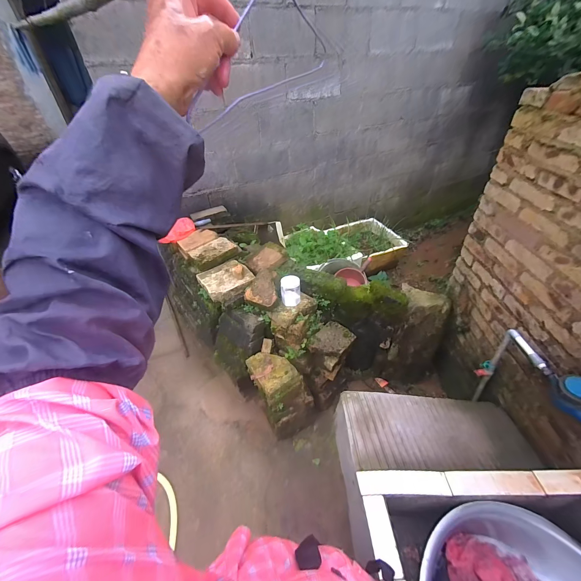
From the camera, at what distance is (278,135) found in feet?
5.79

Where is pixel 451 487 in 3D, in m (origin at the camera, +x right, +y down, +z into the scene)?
(0.415, 0.507, 0.692)

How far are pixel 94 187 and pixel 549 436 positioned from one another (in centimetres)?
133.4

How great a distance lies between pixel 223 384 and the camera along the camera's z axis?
1.62 m

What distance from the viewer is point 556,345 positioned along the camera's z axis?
85.9cm

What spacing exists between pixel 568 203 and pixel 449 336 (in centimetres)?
81.5

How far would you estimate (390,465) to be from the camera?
769mm

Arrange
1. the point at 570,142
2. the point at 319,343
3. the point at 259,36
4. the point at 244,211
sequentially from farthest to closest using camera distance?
1. the point at 244,211
2. the point at 259,36
3. the point at 319,343
4. the point at 570,142

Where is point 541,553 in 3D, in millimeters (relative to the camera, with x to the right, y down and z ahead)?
(630, 662, 676)

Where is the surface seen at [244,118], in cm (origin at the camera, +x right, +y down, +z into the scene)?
(-27.6, -102.9, 161.2)

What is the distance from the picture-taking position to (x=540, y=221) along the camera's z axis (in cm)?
89.0

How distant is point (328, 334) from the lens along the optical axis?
1.31 meters

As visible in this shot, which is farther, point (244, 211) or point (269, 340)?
point (244, 211)

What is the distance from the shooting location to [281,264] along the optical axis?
142.6 centimetres

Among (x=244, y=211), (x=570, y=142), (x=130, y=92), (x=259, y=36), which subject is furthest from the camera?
(x=244, y=211)

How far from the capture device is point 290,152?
1.86 meters

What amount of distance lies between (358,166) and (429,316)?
145.4cm

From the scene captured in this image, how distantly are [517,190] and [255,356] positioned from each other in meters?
1.23

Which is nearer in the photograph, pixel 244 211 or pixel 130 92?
pixel 130 92

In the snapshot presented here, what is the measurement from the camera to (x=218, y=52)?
22.8cm

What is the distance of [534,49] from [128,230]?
287.4cm

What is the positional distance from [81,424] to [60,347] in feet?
0.18
